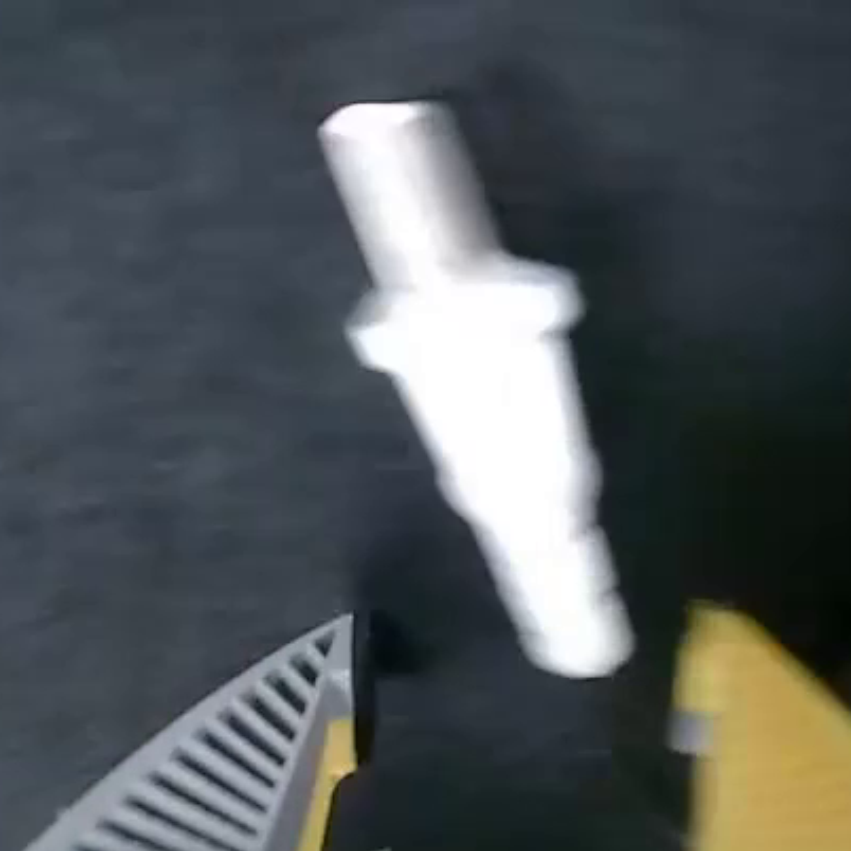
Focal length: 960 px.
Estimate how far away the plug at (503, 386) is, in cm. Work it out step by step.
Physical span ≈ 6.3 cm
Endpoints: (345, 108), (617, 584)
Span in the image = √((617 - 345)² + (584 - 108)²) = 548 px
Depth = focal length × physical span / span in the image = 960 × 6.3 / 548 = 11.0 cm
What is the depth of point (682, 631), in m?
0.121
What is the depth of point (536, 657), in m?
0.127
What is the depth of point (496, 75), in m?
0.091
